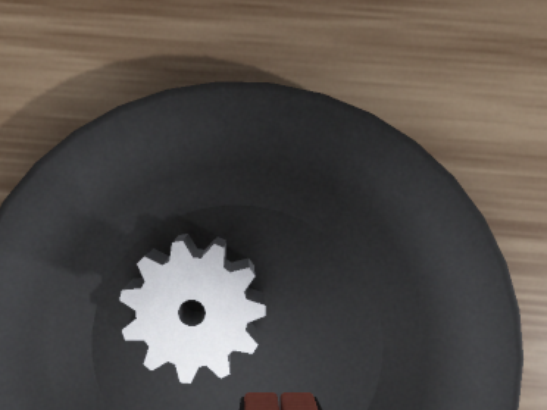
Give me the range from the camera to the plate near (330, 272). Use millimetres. 202mm
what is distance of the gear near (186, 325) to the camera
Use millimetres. 182mm
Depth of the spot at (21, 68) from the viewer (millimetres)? 192mm
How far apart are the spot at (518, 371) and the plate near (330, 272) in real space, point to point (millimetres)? 76mm
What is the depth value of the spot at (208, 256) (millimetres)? 180mm
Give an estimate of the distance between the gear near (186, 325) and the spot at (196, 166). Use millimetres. 60mm
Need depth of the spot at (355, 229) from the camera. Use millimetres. 198mm
